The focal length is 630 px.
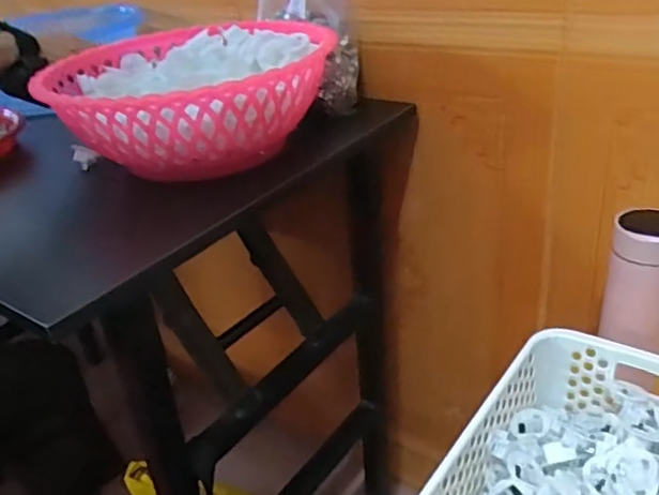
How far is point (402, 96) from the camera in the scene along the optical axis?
2.547 ft

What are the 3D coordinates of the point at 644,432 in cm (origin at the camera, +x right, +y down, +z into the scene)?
(25.2, 14.7, 50.2)

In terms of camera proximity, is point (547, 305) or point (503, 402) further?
point (547, 305)

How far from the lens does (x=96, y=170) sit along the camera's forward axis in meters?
0.73

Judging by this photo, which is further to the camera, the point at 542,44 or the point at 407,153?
the point at 407,153

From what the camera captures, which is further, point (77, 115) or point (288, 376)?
point (288, 376)

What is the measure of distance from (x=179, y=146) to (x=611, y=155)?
443 mm

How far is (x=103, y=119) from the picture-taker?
0.56m

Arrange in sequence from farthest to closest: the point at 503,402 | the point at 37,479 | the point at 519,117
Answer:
the point at 37,479, the point at 519,117, the point at 503,402

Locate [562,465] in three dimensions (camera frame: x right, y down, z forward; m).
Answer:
(0.172, 0.161, 0.464)

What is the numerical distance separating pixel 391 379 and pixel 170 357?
0.52 m

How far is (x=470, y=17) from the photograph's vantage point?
687mm

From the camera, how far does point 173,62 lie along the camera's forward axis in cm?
69.7

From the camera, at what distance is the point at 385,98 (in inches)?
31.69

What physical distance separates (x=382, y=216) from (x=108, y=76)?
1.197 feet

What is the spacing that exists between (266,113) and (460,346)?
19.43 inches

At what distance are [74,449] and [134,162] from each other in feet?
1.75

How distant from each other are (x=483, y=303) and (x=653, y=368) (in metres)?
0.34

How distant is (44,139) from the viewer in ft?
2.67

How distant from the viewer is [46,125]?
81.1 cm

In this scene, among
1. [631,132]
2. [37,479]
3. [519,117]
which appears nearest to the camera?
[631,132]

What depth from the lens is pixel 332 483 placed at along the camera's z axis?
1.16 meters

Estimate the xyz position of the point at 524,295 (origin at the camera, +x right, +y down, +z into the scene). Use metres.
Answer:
(0.250, 0.061, 0.804)
